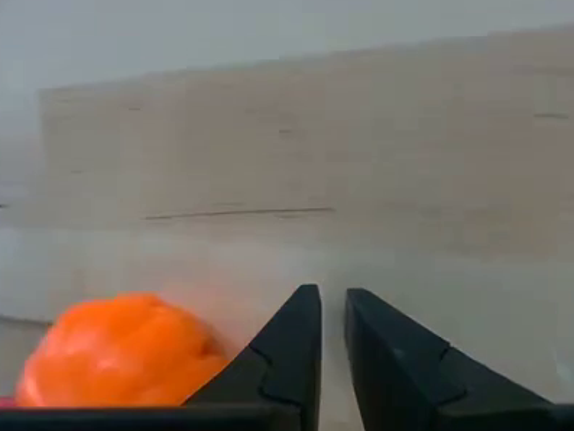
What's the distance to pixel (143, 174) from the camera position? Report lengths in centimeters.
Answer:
13.3
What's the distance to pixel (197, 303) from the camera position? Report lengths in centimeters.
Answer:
13.0
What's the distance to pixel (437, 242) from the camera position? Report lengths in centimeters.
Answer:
10.0
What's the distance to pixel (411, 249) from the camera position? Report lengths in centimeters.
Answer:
10.3
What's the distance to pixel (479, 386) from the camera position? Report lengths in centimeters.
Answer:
6.1
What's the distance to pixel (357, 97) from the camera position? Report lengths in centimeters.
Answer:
10.4
